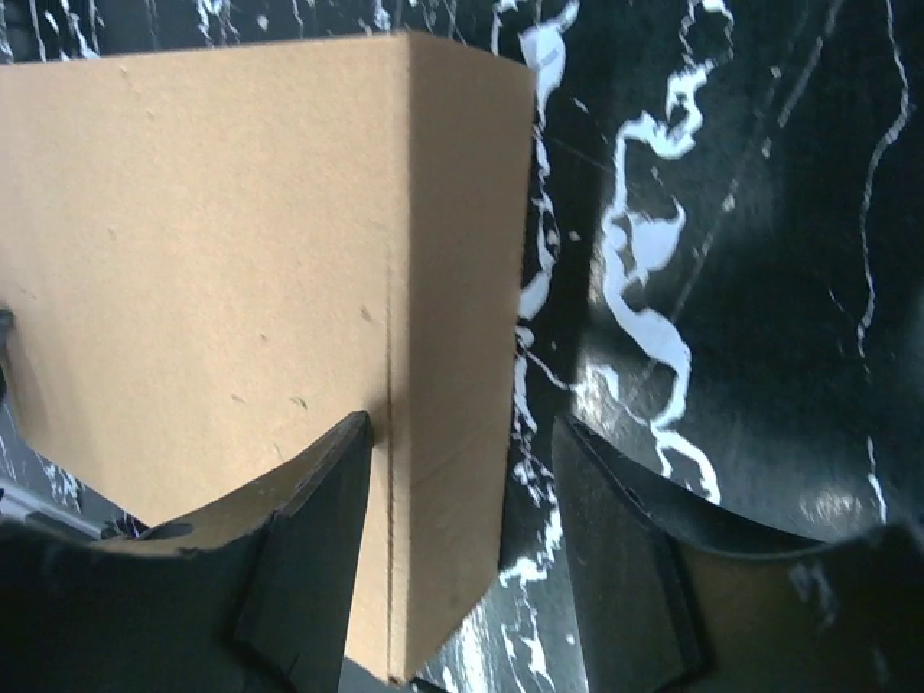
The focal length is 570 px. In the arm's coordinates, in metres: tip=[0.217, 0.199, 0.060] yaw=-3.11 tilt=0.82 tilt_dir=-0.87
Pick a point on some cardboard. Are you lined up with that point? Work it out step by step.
Cardboard: at (262, 241)
Spot straight below the gripper: (544, 380)
Offset right in the image ≈ -0.054 m
Offset up in the image ≈ 0.048 m
Image right, in the arm's axes = (cos(yaw), sin(yaw)) = (cos(-3.11), sin(-3.11)) = (-1.000, -0.032)
Image up, in the arm's axes = (-sin(yaw), cos(yaw)) = (0.032, -1.000)
Move = offset right × image right + offset up × image up = -0.054 × (-1.000, -0.032) + 0.048 × (0.032, -1.000) = (0.056, -0.046) m
Goal = tip + move = (0.217, 0.199) + (0.056, -0.046) = (0.273, 0.153) m
Distance to move = √(0.056² + (-0.046)²) = 0.072 m
Lined up (within 0.02 m)? 0.072 ≥ 0.02, so no
